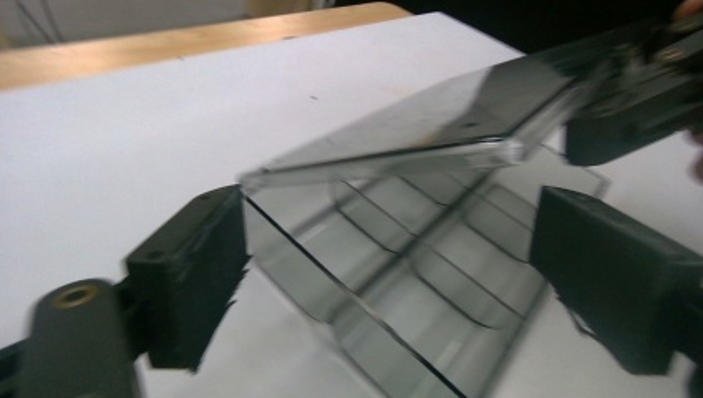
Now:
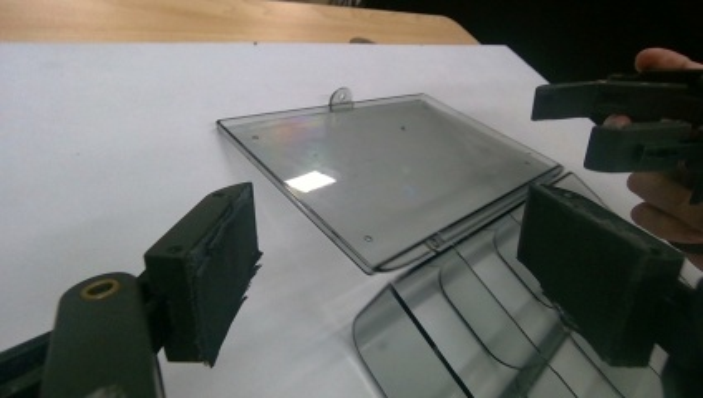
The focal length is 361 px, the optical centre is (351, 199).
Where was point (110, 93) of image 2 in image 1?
[60, 115]
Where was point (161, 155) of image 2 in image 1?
[99, 148]
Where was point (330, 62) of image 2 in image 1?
[250, 59]
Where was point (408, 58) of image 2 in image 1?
[329, 42]
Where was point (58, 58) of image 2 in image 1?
[20, 99]
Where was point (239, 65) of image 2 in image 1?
[167, 77]
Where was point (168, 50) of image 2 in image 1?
[106, 78]
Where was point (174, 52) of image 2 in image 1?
[112, 78]
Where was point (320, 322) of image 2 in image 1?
hidden
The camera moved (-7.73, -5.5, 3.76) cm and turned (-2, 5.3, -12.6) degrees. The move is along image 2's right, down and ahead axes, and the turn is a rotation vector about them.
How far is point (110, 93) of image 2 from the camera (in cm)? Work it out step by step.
In image 1: (60, 115)
Lens distortion: small
With the camera's turn undone = (60, 115) rotated by (2, -5.3, 12.6) degrees = (27, 23)
Shift in x = 27 - 110 = -83 px
Pixels from centre = 27 - 351 = -324 px
Depth = (focal length × move right - pixels from centre × move ahead) / shift = (361 × (-7.73) - (-324) × 3.76) / (-83) = (-2790.53 - (-1218.24)) / (-83) = -1572.29 / (-83) = 18.9 cm
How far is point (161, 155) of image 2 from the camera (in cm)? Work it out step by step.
In image 1: (99, 148)
Lens distortion: small
With the camera's turn undone = (99, 148) rotated by (2, -5.3, 12.6) degrees = (64, 69)
Shift in x = 64 - 161 = -97 px
Pixels from centre = 64 - 351 = -287 px
Depth = (focal length × move right - pixels from centre × move ahead) / shift = (361 × (-7.73) - (-287) × 3.76) / (-97) = (-2790.53 - (-1079.12)) / (-97) = -1711.41 / (-97) = 17.6 cm
